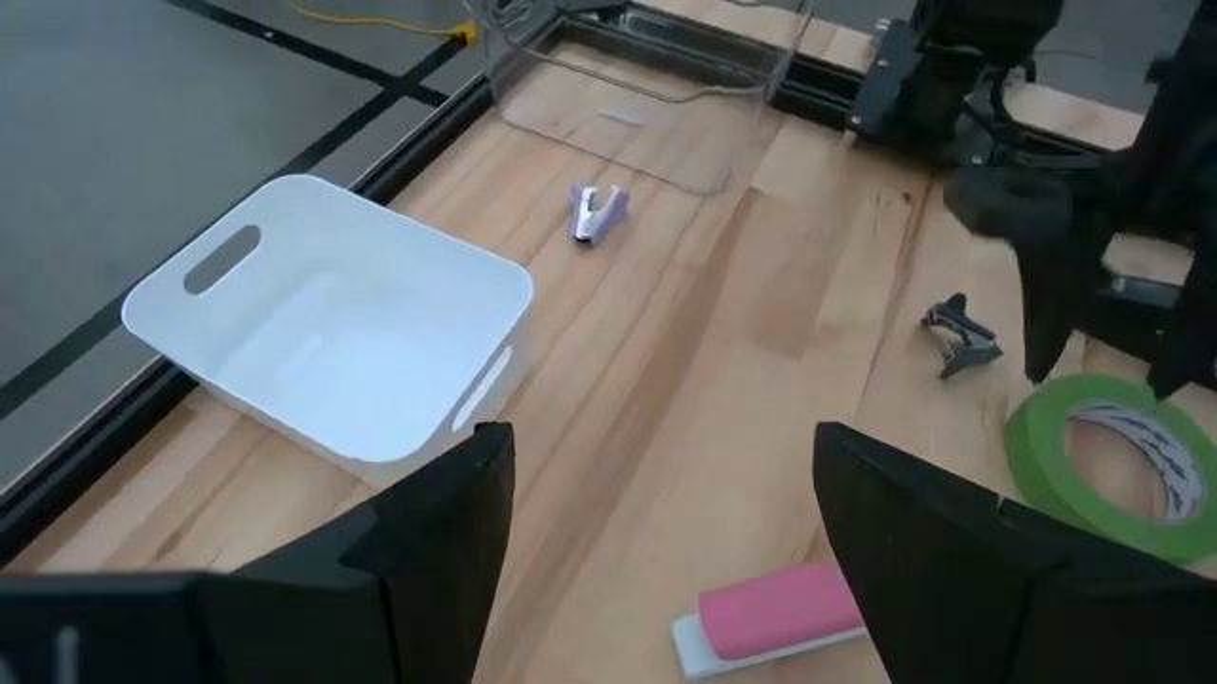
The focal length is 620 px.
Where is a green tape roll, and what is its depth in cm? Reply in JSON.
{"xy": [1088, 398], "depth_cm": 39.7}
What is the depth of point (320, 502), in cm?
35.6
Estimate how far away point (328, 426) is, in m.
0.38
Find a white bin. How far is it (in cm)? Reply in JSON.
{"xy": [348, 333], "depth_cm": 41.7}
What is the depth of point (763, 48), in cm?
62.0
